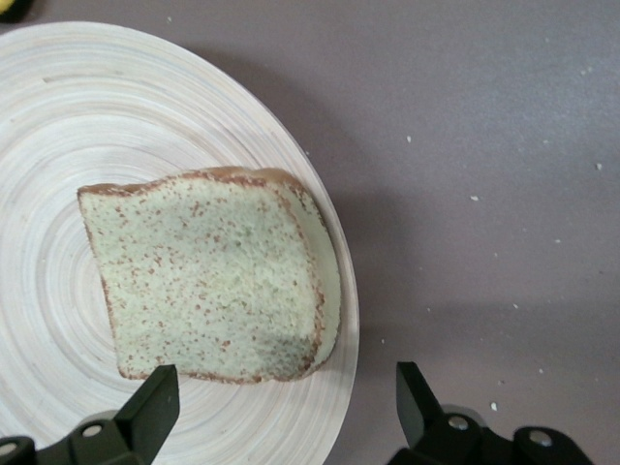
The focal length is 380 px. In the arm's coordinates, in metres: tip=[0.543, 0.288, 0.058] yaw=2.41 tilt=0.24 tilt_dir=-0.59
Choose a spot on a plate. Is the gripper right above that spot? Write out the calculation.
Plate: at (58, 127)
Going straight down, the gripper lands at: (294, 358)
Error right in the image ≈ -0.146 m
Error up in the image ≈ 0.113 m
Image right, in the arm's axes = (cos(yaw), sin(yaw)) = (cos(2.41), sin(2.41)) = (-0.744, 0.668)
Image up, in the arm's axes = (-sin(yaw), cos(yaw)) = (-0.668, -0.744)
Move = error right × image right + error up × image up = -0.146 × (-0.744, 0.668) + 0.113 × (-0.668, -0.744) = (0.033, -0.182) m
Goal = tip + move = (0.543, 0.288) + (0.033, -0.182) = (0.576, 0.106) m
Length of the move = √(0.033² + (-0.182)²) = 0.185 m
Lined up (within 0.02 m)? 0.185 ≥ 0.02, so no
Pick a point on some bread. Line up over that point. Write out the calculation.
Bread: at (208, 276)
Going straight down, the gripper lands at: (294, 358)
Error right in the image ≈ -0.046 m
Error up in the image ≈ 0.034 m
Image right, in the arm's axes = (cos(yaw), sin(yaw)) = (cos(2.41), sin(2.41)) = (-0.744, 0.668)
Image up, in the arm's axes = (-sin(yaw), cos(yaw)) = (-0.668, -0.744)
Move = error right × image right + error up × image up = -0.046 × (-0.744, 0.668) + 0.034 × (-0.668, -0.744) = (0.012, -0.056) m
Goal = tip + move = (0.543, 0.288) + (0.012, -0.056) = (0.555, 0.232) m
Length of the move = √(0.012² + (-0.056)²) = 0.057 m
Lined up before moving (within 0.02 m)? 0.057 ≥ 0.02, so no
